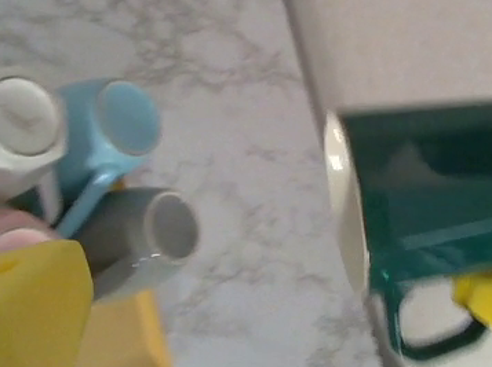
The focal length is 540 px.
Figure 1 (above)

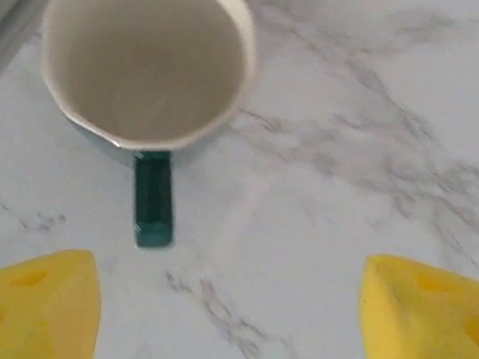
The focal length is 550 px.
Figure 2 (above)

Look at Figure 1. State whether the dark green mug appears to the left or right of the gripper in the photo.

right

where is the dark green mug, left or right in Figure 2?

left

